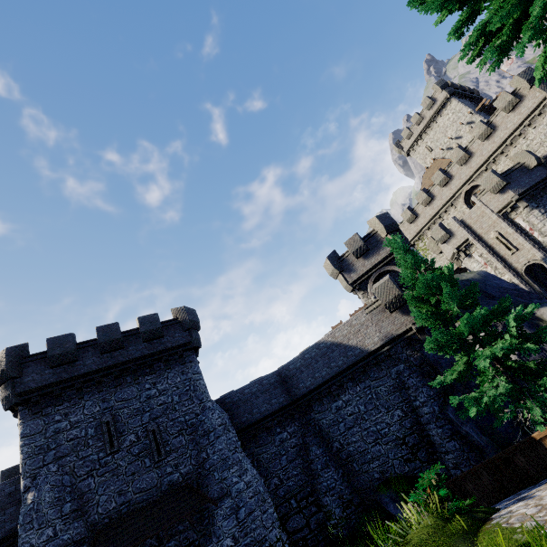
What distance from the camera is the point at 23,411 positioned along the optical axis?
1574 cm

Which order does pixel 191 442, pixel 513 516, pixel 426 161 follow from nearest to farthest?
1. pixel 513 516
2. pixel 191 442
3. pixel 426 161

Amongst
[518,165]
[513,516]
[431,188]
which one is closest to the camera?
[513,516]

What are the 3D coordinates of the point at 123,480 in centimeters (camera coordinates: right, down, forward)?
(-794, 1098, 1525)

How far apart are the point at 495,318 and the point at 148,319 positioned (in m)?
19.5

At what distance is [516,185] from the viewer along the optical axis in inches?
1062

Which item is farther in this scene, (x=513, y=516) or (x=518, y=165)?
(x=518, y=165)

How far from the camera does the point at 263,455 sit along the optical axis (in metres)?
19.8

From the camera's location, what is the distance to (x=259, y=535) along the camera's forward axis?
1476cm

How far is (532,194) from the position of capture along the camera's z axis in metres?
26.4

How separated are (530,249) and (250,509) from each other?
3096cm

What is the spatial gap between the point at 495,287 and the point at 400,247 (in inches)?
383

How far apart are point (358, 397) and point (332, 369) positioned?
241 cm

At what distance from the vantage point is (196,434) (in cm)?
1758

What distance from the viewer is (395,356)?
18.4 m

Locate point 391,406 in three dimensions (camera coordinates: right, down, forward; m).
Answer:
(7.40, 8.37, 18.10)

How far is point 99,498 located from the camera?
1454 centimetres

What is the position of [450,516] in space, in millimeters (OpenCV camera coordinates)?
(4889, 6712, 7909)

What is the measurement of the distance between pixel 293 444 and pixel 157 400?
9.84 meters

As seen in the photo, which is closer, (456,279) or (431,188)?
(456,279)

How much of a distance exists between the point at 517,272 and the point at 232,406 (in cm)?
2915

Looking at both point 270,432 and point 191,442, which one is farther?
point 270,432

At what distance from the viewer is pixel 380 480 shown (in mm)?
17797
